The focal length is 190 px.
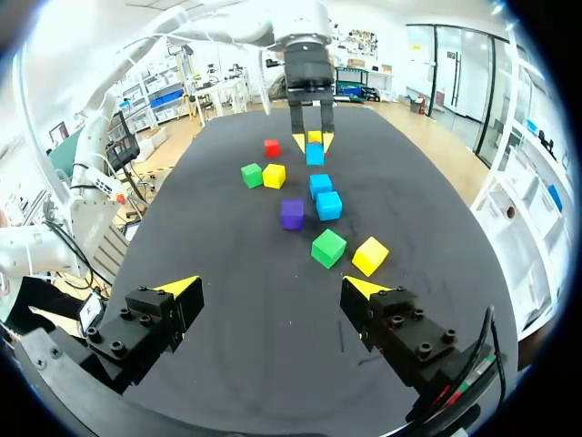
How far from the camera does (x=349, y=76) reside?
327.9 cm

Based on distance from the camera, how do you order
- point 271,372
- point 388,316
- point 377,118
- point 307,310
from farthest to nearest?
point 377,118
point 307,310
point 271,372
point 388,316

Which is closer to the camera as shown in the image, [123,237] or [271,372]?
[271,372]

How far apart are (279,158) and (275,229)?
7.71 inches

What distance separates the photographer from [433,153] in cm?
183.1

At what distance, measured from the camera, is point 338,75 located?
10.743 feet

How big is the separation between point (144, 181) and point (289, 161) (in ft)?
7.21

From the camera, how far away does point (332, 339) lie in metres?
0.16

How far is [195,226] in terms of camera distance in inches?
11.56

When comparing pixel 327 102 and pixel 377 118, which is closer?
pixel 327 102

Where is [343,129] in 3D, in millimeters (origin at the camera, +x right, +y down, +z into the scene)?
(189, -241, 504)

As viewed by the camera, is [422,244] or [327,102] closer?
[422,244]

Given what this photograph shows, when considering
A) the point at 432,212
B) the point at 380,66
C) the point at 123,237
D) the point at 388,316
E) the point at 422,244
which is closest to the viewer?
the point at 388,316

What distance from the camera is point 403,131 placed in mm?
2271

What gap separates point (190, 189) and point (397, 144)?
53.5 centimetres

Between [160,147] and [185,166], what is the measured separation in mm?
2835

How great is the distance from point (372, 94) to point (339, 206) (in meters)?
4.70

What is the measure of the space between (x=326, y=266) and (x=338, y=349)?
0.10 meters

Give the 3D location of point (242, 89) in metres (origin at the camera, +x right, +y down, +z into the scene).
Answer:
(-0.608, -2.058, 2.724)

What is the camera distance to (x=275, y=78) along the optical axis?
3214mm

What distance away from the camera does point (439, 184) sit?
311mm

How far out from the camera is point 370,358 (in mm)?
139

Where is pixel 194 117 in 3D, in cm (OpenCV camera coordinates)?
(-176.1, -196.6, 339.5)
